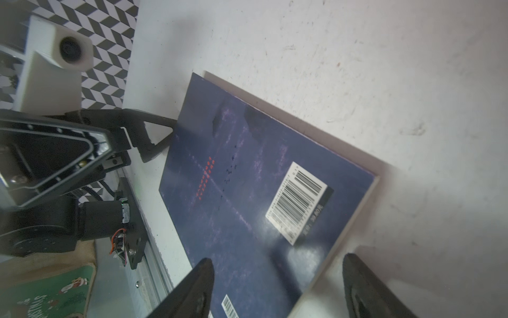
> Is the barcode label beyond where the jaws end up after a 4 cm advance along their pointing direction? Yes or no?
no
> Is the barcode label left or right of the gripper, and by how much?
right 2.0 cm
